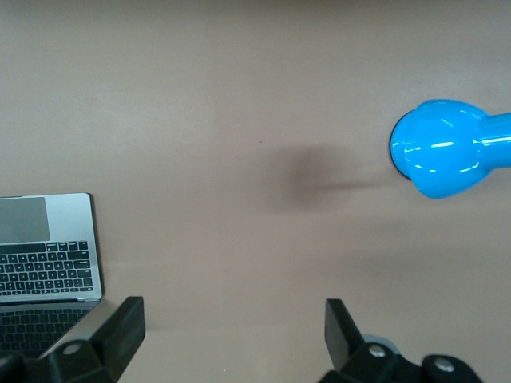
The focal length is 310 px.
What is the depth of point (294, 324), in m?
0.61
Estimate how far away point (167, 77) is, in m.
0.56
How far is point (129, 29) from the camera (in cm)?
54.9
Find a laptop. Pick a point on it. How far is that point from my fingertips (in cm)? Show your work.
Where the fingertips would meet: pixel (237, 305), depth ~ 16.4 cm
Laptop: pixel (50, 279), depth ~ 59.3 cm
Forward = object depth - fingertip depth = 59.3 - 16.4 = 42.9 cm
Right of the fingertips ~ -39.0 cm
Down from the fingertips ~ 10.9 cm
Total distance = sqrt(forward**2 + right**2 + down**2) = sqrt(42.9**2 + (-39.0)**2 + 10.9**2) = 59.0 cm
